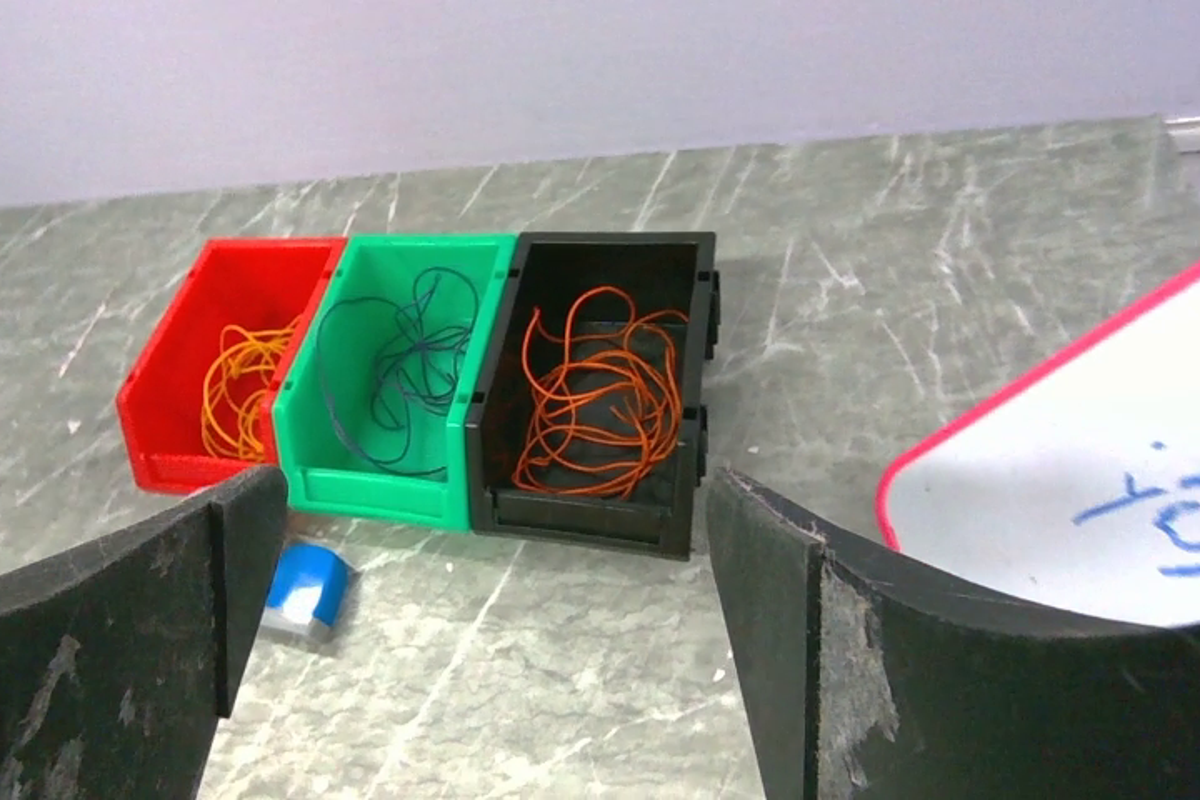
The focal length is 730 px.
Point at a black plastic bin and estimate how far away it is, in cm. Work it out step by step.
Pixel: (657, 265)
Edge pixels: (575, 542), (606, 233)
Size in the image = sqrt((606 - 575)^2 + (542 - 233)^2) = 311 px
Actual size ≈ 18.3 cm
Distance from the camera = focal length * actual size / size in the image = 730 * 18.3 / 311 = 43.0 cm
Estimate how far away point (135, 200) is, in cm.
72.9
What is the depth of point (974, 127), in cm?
51.9
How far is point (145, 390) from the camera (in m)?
0.473
